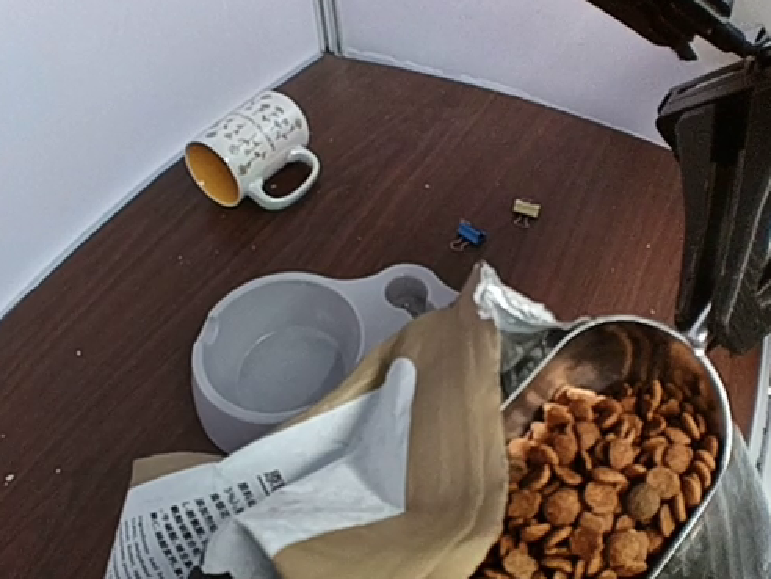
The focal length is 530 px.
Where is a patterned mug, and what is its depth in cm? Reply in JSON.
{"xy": [245, 148], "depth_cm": 51.2}
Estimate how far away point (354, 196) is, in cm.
55.7
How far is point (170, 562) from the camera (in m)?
0.14
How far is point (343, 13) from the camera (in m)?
0.78
